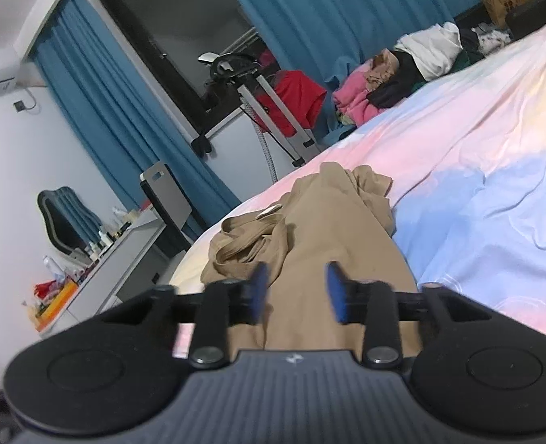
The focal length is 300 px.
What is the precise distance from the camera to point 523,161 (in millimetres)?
270

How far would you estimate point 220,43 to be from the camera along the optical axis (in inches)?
64.31

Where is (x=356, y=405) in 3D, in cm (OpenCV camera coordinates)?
(1.4, 3.4, 4.6)

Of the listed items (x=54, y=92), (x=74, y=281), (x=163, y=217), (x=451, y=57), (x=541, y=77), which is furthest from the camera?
(x=54, y=92)

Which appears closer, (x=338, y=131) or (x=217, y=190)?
(x=338, y=131)

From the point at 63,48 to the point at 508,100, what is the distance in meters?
2.50

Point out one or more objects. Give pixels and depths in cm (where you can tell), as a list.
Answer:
- tan garment (331,238)
- desk (102,266): 125.1 cm

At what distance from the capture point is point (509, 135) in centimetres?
30.9

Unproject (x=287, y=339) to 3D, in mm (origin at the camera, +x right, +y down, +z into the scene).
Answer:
(14, 132, 319)

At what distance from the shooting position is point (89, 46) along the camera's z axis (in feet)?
4.88

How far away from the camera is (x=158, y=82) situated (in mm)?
1776

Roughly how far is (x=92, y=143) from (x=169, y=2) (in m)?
1.11

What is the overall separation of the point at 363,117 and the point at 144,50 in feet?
5.09

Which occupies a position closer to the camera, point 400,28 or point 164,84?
point 400,28

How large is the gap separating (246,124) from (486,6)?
1.60 metres

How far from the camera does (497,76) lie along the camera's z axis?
39.7 centimetres

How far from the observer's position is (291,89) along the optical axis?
1.27 metres

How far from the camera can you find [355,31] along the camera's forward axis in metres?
1.32
